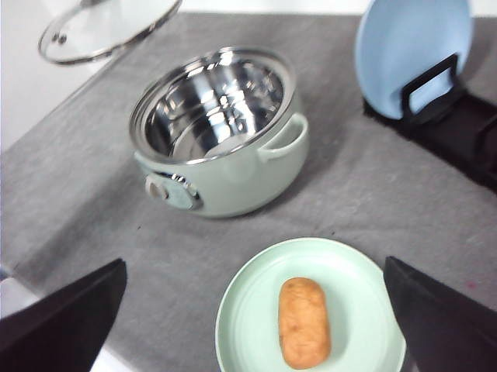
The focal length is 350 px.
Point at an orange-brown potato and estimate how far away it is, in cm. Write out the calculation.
Position in the image: (304, 321)
Edges: (278, 325), (328, 321)
Apparent size = √((328 - 278)² + (325 - 321)²) = 50 px
Real size ≈ 5.1 cm
Distance from the camera = focal length × real size / apparent size = 350 × 5.1 / 50 = 35.7 cm
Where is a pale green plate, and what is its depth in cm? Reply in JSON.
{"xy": [248, 326], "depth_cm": 40.6}
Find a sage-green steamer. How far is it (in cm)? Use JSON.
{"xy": [226, 125], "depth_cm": 59.4}
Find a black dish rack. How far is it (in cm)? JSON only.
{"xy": [458, 132], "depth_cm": 49.9}
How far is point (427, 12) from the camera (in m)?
0.50
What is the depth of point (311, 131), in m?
0.59
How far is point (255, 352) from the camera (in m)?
0.39
